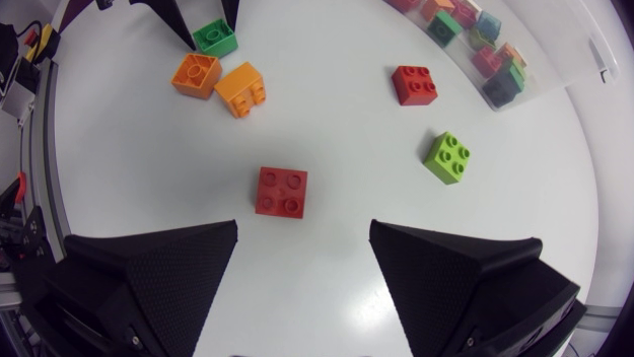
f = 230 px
the red brick seen at [282, 191] distance from viewpoint (inches) = 6
the red brick seen at [282, 191] ↔ the container seen at [478, 47] distance (inches) = 9
the lime green brick seen at [448, 157] camera range (inches) = 6
the lime green brick seen at [448, 157]–the spot at pixel [297, 72] distance (inches) = 6
the spot at pixel [237, 145] ↔ the spot at pixel [212, 32] distance (inches) = 4
